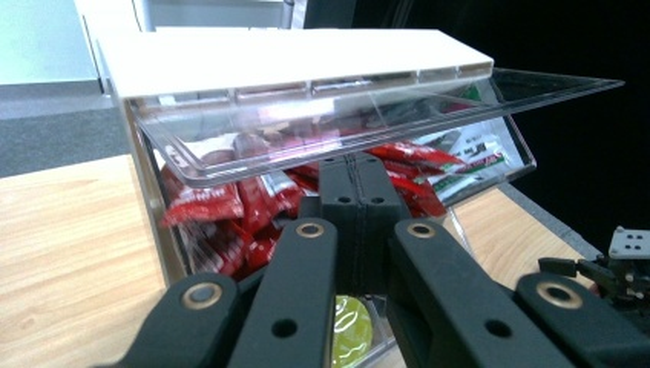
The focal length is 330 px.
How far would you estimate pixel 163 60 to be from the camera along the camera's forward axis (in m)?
0.161

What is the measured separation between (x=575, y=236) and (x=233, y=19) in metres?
1.989

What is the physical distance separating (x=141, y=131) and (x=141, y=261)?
0.270 meters

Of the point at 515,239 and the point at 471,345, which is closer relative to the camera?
the point at 471,345

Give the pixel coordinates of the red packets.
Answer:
(223,210)

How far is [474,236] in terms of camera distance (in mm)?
481

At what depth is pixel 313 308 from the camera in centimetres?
5.4

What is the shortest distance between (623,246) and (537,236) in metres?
0.175

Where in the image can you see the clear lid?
(368,115)

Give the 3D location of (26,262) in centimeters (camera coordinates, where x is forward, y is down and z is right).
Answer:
(32.4, 7.7, -29.3)

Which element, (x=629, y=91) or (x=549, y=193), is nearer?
(x=629, y=91)

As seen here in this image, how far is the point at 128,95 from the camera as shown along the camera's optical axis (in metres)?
0.133

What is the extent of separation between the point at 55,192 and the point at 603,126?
1.387 meters

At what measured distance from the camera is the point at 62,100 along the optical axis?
1443 millimetres

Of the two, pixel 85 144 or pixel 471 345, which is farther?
pixel 85 144

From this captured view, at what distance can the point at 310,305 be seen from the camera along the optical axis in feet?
0.180

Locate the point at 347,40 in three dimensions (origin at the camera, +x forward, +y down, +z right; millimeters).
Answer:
(234, -101, 16)

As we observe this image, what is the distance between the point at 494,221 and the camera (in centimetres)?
51.4

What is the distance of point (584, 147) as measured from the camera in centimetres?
111.1
